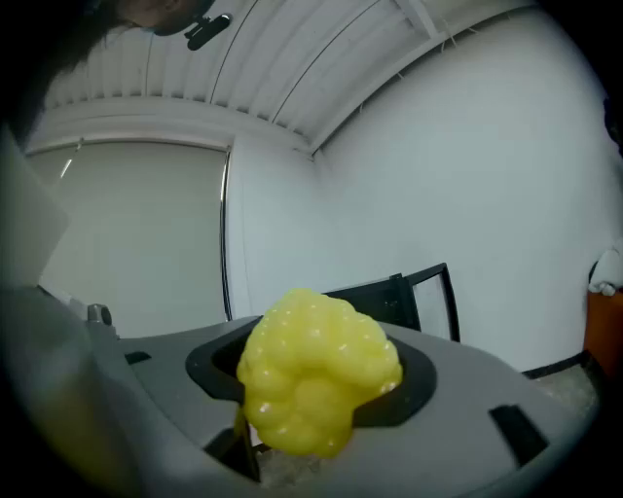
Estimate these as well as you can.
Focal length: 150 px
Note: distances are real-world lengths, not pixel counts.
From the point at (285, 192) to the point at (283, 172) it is 0.25 metres.
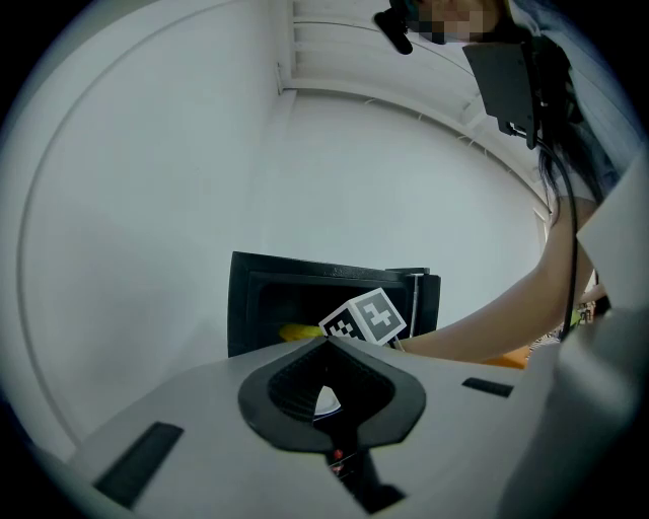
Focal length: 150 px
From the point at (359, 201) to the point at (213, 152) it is 0.86 metres.
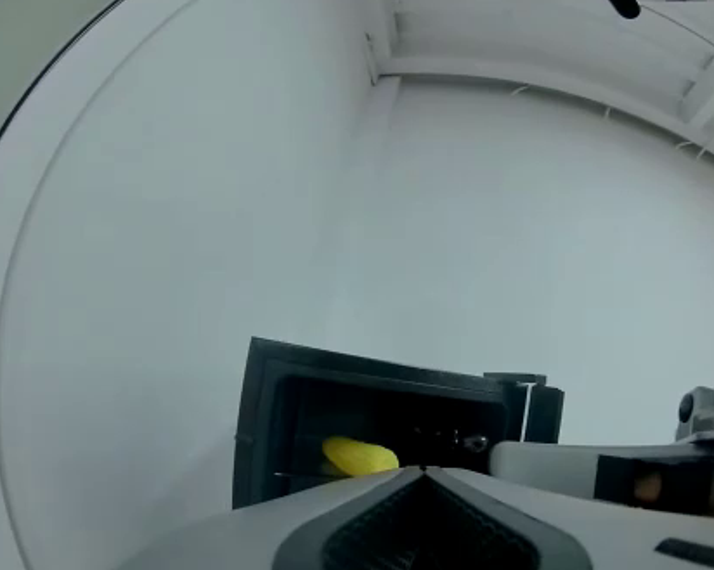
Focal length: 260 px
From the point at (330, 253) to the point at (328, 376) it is 0.91 metres.
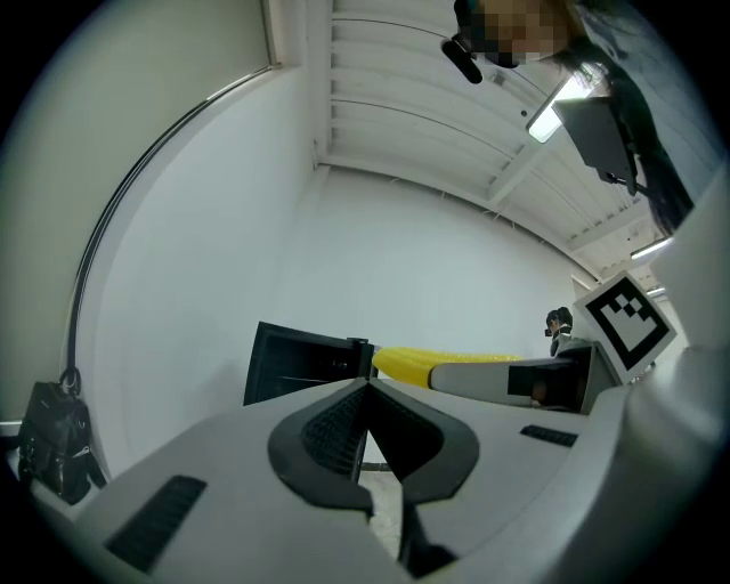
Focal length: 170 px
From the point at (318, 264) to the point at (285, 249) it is 0.30 metres.
